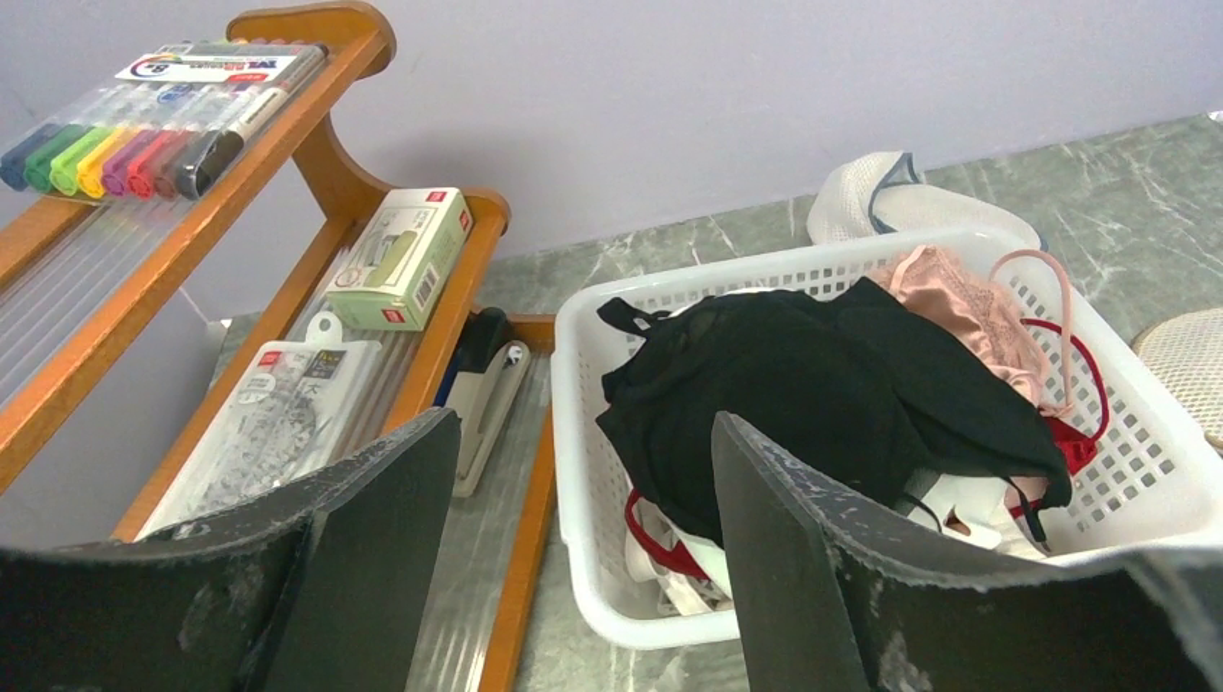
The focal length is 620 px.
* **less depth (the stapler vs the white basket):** the white basket
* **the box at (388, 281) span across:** 0.063 m
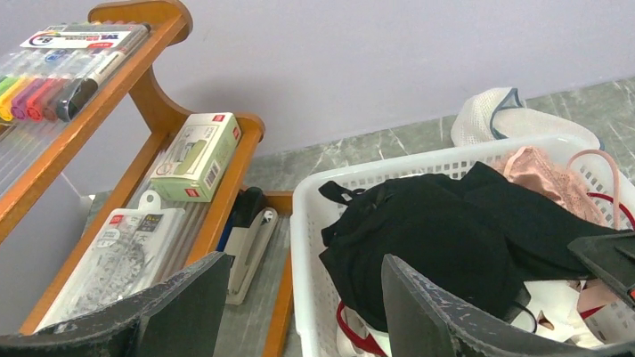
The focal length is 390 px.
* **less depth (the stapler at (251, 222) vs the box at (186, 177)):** the box
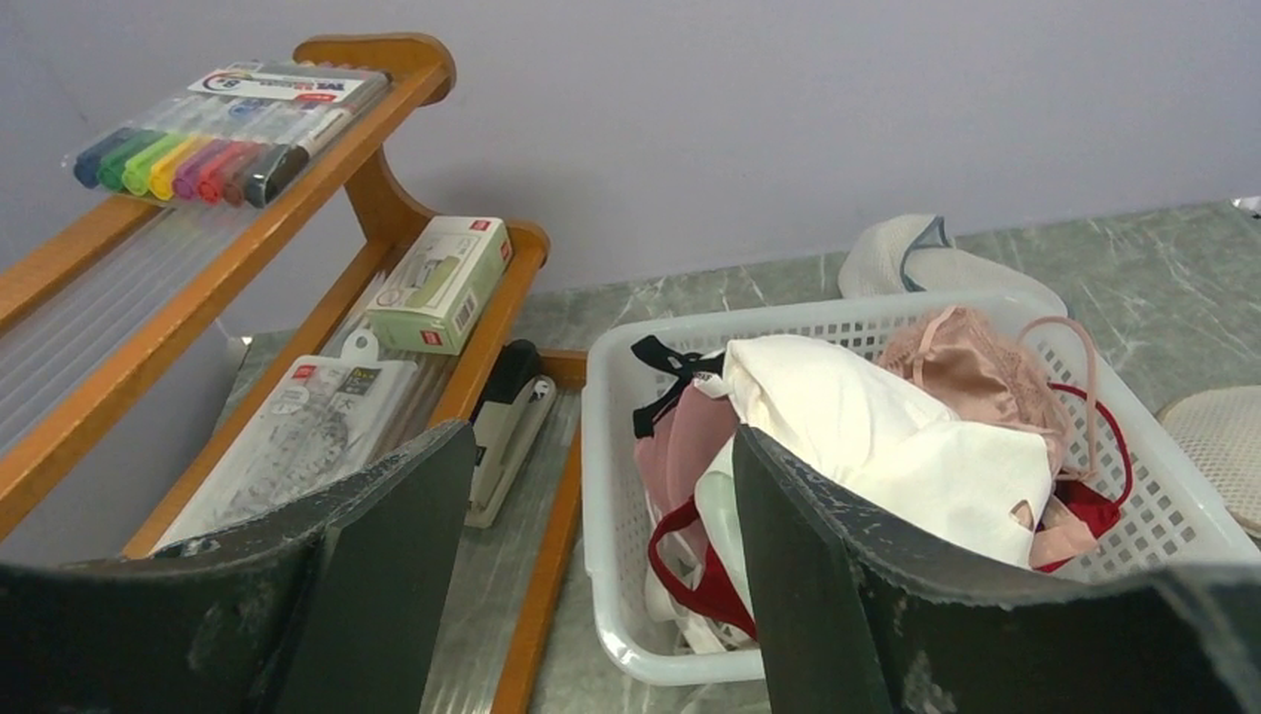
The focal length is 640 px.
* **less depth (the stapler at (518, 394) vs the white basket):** the white basket
